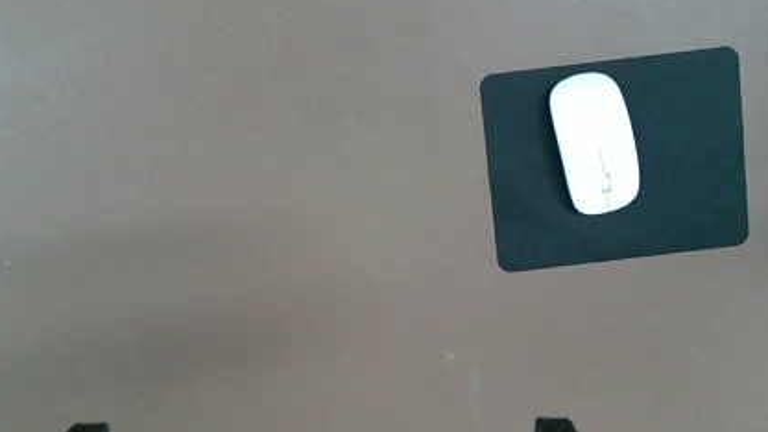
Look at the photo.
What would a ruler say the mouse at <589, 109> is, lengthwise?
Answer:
Approx. 11.0cm.
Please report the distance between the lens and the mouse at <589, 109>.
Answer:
Approx. 55.7cm.
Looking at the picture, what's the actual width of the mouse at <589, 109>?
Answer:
Approx. 5.8cm.
